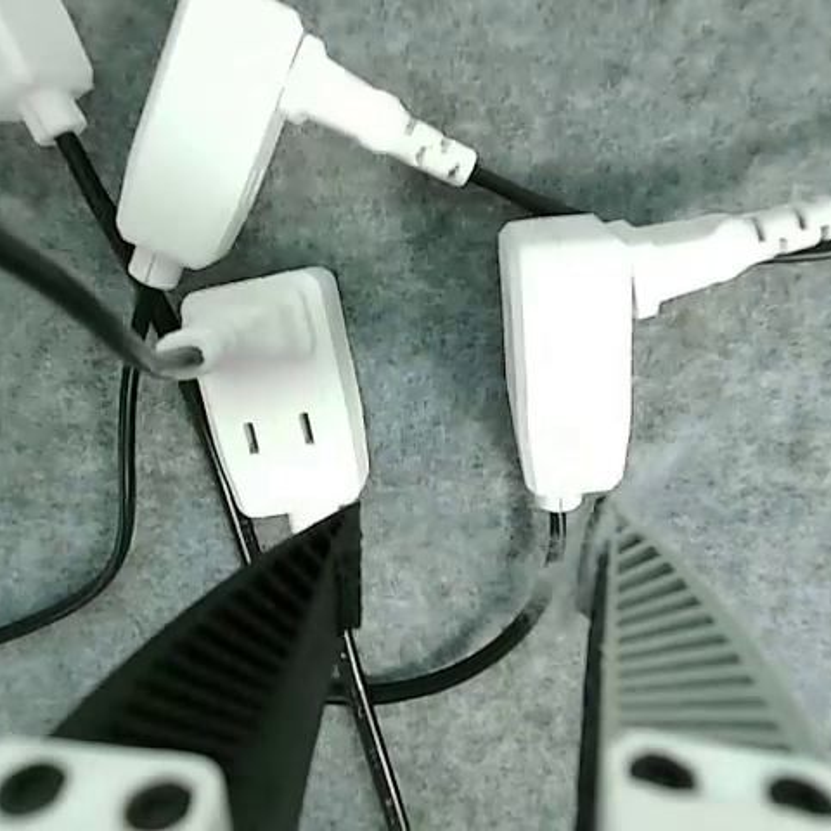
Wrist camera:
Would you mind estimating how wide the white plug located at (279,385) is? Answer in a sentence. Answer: It measures about 1.2 inches.
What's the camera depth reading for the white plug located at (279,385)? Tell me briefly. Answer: Roughly 6.1 inches from the viewpoint.
